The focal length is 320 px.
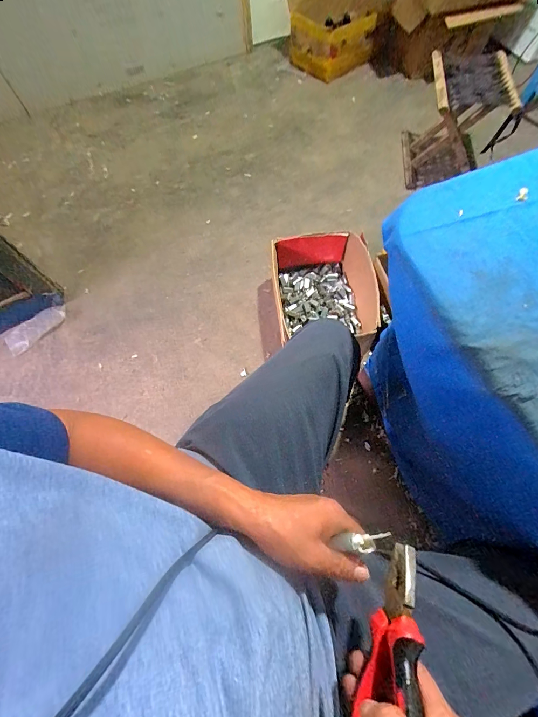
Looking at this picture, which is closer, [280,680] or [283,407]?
[280,680]

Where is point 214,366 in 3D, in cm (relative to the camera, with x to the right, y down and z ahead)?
(-18.0, 2.8, 104.6)

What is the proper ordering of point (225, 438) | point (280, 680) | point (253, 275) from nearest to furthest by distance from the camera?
point (280, 680) → point (225, 438) → point (253, 275)

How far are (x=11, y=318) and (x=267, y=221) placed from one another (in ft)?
3.260

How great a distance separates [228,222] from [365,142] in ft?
2.366

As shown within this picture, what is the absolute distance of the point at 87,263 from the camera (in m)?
1.222

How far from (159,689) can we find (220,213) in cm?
139.6

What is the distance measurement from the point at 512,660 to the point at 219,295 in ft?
3.491

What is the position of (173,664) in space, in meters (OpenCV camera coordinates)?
(-0.064, 0.204, 0.211)

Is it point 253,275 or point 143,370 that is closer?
point 143,370

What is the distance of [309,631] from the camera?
0.917 ft

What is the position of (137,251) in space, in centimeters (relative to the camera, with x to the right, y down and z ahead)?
(-51.4, -41.9, 124.1)

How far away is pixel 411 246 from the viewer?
1.406ft

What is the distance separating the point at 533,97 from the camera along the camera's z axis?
1.367 metres

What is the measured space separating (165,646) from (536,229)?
59.9 cm

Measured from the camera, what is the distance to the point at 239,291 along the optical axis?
1.150 metres

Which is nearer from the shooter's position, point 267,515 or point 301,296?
point 267,515

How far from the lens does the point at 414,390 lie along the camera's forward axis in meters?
0.544

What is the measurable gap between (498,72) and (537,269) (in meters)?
1.190

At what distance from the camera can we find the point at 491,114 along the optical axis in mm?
1116

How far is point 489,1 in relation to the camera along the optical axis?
4.454ft

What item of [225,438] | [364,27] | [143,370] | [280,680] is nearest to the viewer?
[280,680]

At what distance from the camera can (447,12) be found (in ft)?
4.413
